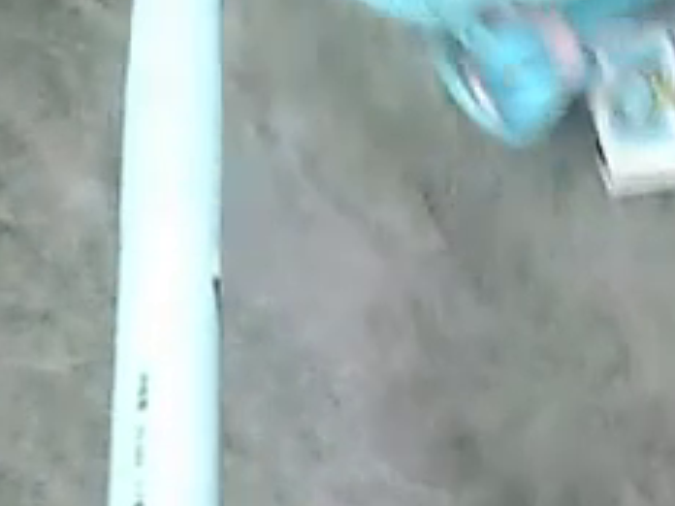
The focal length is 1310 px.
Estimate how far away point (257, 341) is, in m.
0.251
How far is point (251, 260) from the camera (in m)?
0.249
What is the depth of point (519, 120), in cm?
24.9
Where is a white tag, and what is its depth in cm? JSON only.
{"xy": [653, 114], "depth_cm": 25.4}
